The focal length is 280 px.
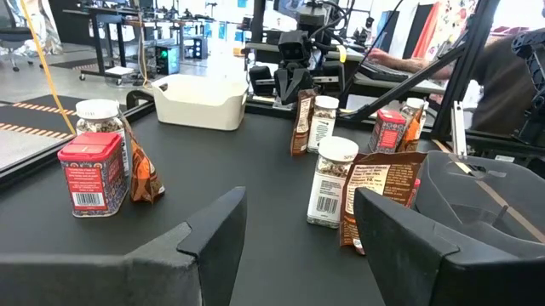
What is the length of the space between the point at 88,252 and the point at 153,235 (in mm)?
60

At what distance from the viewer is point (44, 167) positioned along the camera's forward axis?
393 mm

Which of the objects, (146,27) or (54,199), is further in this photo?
(146,27)

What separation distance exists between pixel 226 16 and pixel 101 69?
225.3 cm

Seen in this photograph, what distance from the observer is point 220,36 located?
507.3cm

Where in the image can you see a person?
(511,76)

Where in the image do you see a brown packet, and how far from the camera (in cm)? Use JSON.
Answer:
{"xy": [398, 180], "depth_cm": 29.3}

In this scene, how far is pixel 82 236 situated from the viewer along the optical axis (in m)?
0.288

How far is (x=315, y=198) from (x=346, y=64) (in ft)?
2.632

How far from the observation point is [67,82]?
3.881m

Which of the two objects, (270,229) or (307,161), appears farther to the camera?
(307,161)

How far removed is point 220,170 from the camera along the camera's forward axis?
0.447 m

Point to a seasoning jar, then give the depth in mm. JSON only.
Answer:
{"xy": [330, 184], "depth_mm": 319}

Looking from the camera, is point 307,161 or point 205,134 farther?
point 205,134

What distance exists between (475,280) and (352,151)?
0.265 meters

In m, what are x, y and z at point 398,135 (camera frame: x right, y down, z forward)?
(0.251, -0.041, 0.556)

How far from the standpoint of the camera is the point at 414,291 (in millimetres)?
68

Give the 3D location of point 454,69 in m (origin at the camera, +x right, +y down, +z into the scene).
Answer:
(0.434, -0.210, 0.660)

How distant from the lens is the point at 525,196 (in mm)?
370

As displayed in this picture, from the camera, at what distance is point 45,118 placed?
2.677 m
